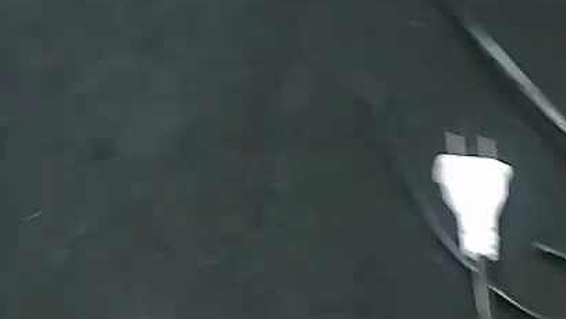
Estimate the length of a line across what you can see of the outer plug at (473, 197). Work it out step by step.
Physical size: about 2.4 cm
Endpoints: (441, 191), (505, 203)
Size in pixels = sqrt((505 - 441)^2 + (203 - 191)^2) = 65 px
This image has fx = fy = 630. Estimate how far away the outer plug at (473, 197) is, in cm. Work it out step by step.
Distance = focal length * physical size / size in pixels = 630 * 2.4 / 65 = 23.3 cm
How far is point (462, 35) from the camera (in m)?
0.274
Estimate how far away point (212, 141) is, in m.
0.242
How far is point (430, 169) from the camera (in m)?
0.247
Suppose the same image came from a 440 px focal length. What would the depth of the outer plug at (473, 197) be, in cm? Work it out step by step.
Distance = focal length * physical size / size in pixels = 440 * 2.4 / 65 = 16.2 cm
